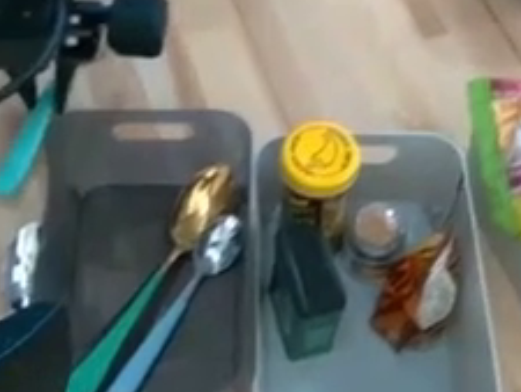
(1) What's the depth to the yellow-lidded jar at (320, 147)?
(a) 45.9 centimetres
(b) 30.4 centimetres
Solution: a
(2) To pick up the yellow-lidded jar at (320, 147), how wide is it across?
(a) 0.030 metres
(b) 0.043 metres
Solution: b
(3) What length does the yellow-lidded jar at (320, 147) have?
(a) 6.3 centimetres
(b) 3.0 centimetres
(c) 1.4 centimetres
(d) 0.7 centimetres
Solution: a
